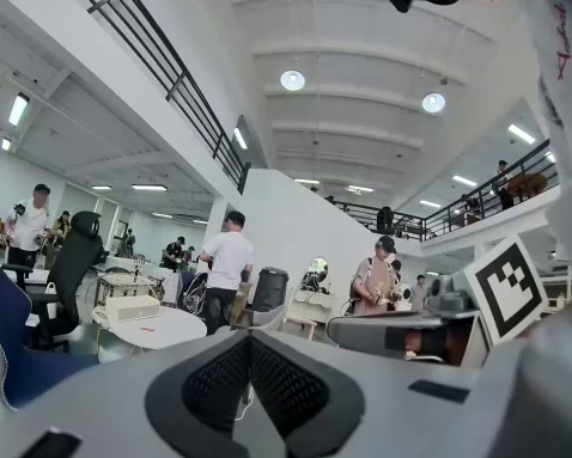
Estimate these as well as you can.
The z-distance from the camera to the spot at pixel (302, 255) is 4.2 m.
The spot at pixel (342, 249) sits 4.2 m from the camera.
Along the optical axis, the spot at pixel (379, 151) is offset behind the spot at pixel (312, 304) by 2.9 m.
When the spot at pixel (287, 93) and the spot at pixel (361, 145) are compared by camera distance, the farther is the spot at pixel (361, 145).
